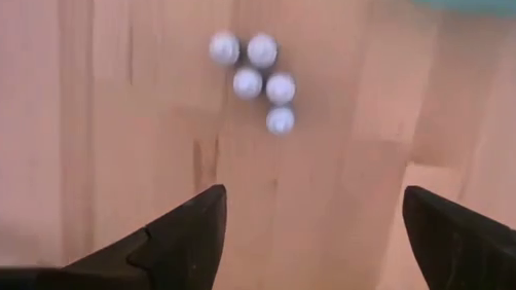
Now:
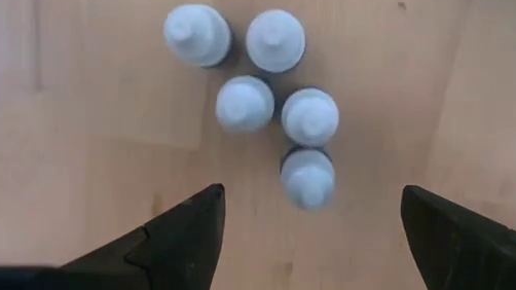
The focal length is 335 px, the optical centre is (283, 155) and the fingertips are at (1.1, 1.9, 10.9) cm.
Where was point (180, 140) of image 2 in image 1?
[210, 106]
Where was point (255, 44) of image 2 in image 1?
[252, 53]
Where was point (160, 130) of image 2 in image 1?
[199, 100]
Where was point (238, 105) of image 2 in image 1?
[244, 85]
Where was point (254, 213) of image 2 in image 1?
[253, 146]
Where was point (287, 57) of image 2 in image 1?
[268, 59]
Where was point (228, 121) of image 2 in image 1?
[238, 94]
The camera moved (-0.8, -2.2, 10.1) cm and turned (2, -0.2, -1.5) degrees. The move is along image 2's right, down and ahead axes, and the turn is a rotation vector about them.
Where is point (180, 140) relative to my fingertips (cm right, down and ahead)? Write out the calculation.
In image 1: (210, 106)
Lens distortion: small
Corrected for the turn = (210, 106) rotated by (-2, 0.2, 1.5) degrees = (213, 116)
Shift in x = 213 - 180 = 33 px
Pixels from centre = 213 - 283 = -70 px
Depth = (focal length · move right - pixels from centre · move ahead) / shift = (335 · (-0.8) - (-70) · 10.1) / 33 = (-268 - (-707)) / 33 = 439 / 33 = 13.3 cm
Right of the camera = (x - centre x) · depth / focal length = (180 - 283) · 13.3 / 335 = -4.1 cm
Down from the camera = (y - centre y) · depth / focal length = (140 - 155) · 13.3 / 335 = -0.6 cm
Offset = (right, down, depth) - fingertips = (-4.1, -0.6, 13.3) - (1.1, 1.9, 10.9) = (-5.2, -2.5, 2.4) cm
If I closed now, would that point be between the fingertips? no
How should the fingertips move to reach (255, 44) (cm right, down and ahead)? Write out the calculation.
In image 1: (252, 53)
Lens distortion: small, but there's too little parallax to triangulate reliably
Depth ≈ 9.2 cm
Right of the camera = (x - centre x) · depth / focal length = (255 - 283) · 9.2 / 335 = -0.8 cm
Down from the camera = (y - centre y) · depth / focal length = (44 - 155) · 9.2 / 335 = -3.0 cm
Offset = (right, down, depth) - fingertips = (-0.8, -3.0, 9.2) - (1.1, 1.9, 10.9) = (-1.9, -4.9, -1.7) cm
If I closed now, would that point be between the fingertips? no
